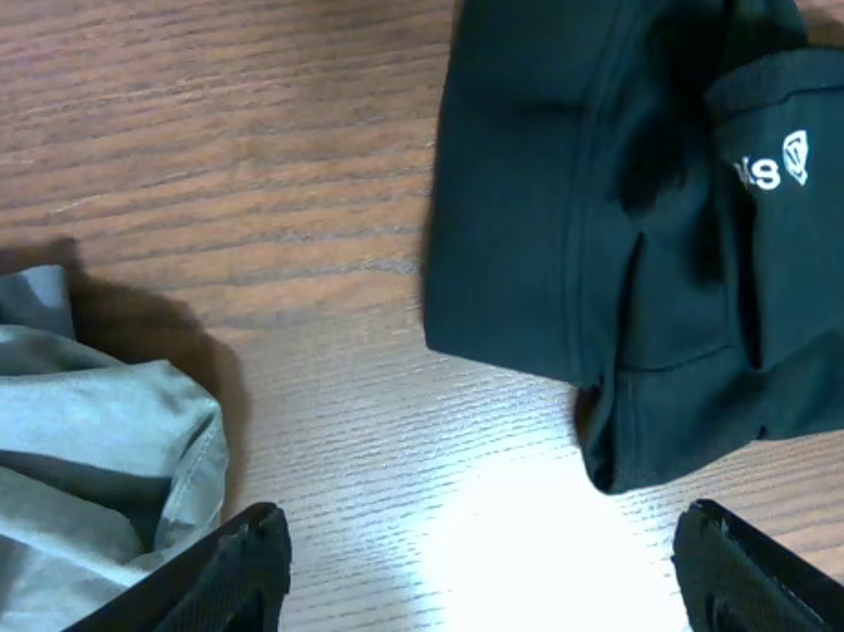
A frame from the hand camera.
fingertip move to the logo at (795, 150):
4.0 inches right; 1.5 inches up; 5.0 inches forward
the dark fabric at (746, 218) lateral side:
right
TCP to the dark fabric at (746, 218) along tool axis:
5.1 inches
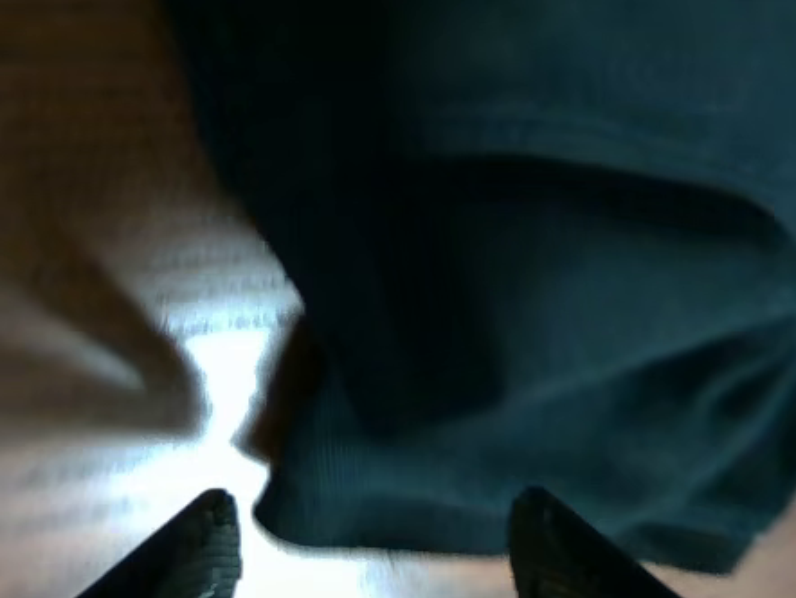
fingertip move to the dark fabric at (589, 186):
1.7 inches right; 1.7 inches up; 1.7 inches forward
